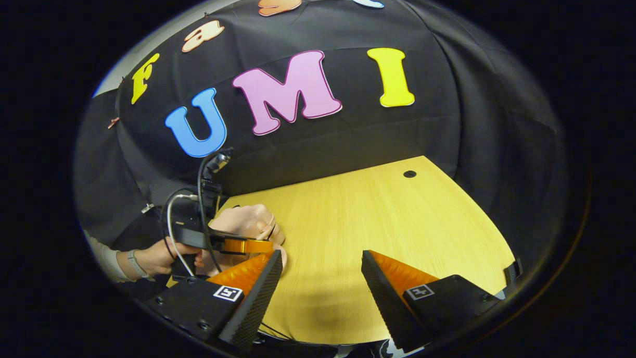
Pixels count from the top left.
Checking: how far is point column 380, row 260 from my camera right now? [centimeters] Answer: About 11.8 centimeters.
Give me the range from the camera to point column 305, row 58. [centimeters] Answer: About 46.3 centimeters.
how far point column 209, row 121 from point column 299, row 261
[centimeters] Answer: About 71.3 centimeters.
